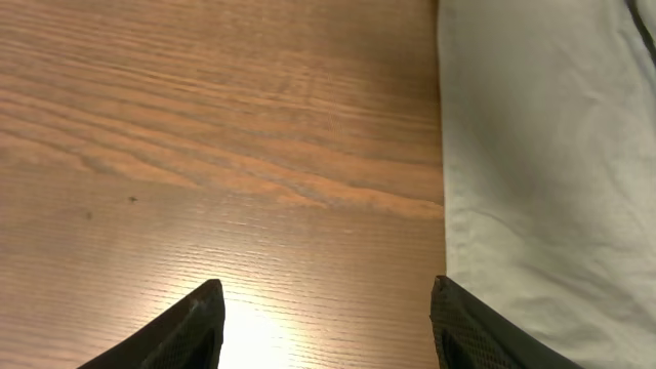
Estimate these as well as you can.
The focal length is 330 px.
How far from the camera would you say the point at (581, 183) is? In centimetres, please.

It's 27.6 cm away.

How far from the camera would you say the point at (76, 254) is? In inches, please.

Looks like 10.7 in.

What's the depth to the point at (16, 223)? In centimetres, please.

27.0 cm from the camera.

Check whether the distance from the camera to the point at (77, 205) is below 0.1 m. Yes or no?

No

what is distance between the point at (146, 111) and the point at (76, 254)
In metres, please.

Around 0.131 m.

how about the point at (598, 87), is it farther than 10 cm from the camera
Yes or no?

Yes

